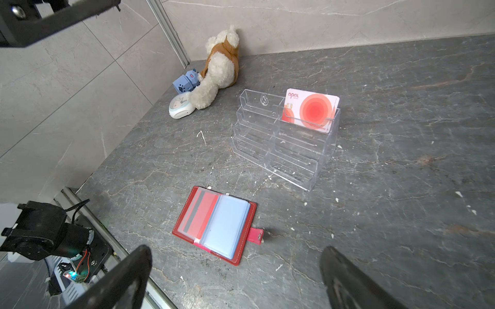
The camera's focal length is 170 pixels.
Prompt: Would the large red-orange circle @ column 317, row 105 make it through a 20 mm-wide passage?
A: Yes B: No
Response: B: No

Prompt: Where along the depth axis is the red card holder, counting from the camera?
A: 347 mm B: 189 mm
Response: A: 347 mm

